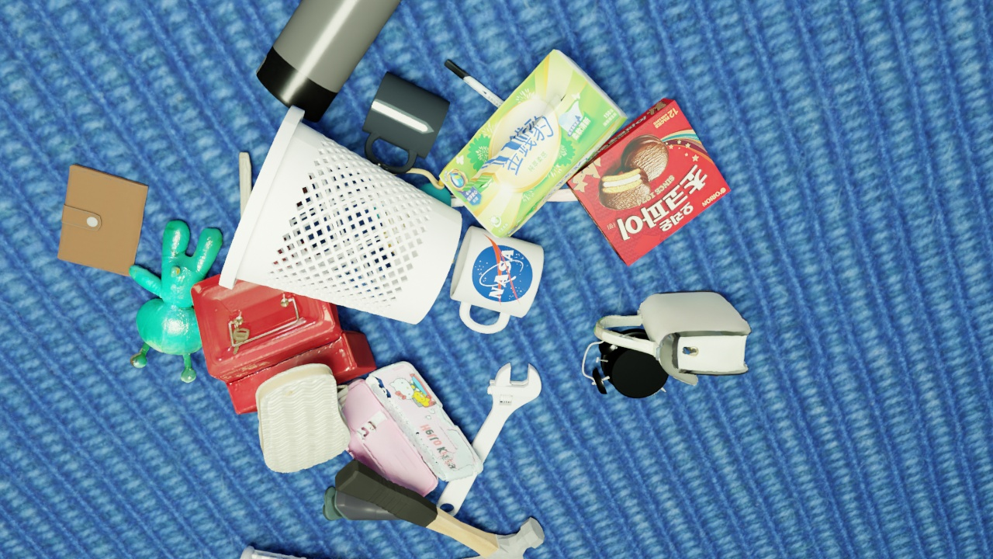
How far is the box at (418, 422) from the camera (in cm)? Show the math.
Endpoints: (356, 381), (433, 490)
True size ≈ 18.1 cm
Size in the image = √((433 - 356)² + (490 - 381)²) = 133 px
Focal length ≈ 710 px
Distance from the camera = focal length × true size / size in the image = 710 × 18.1 / 133 = 96.6 cm
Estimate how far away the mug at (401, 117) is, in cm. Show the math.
Endpoints: (421, 87), (382, 167)
True size ≈ 10.0 cm
Size in the image = √((421 - 382)² + (167 - 87)²) = 89 px
Distance from the camera = focal length × true size / size in the image = 710 × 10.0 / 89 = 79.8 cm
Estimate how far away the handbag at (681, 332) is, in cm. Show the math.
Endpoints: (594, 333), (750, 333)
True size ≈ 19.3 cm
Size in the image = 750 - 594 = 156 px
Distance from the camera = focal length × true size / size in the image = 710 × 19.3 / 156 = 87.8 cm
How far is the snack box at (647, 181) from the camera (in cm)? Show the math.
Endpoints: (593, 221), (700, 140)
True size ≈ 16.2 cm
Size in the image = √((700 - 593)² + (221 - 140)²) = 134 px
Distance from the camera = focal length × true size / size in the image = 710 × 16.2 / 134 = 85.8 cm
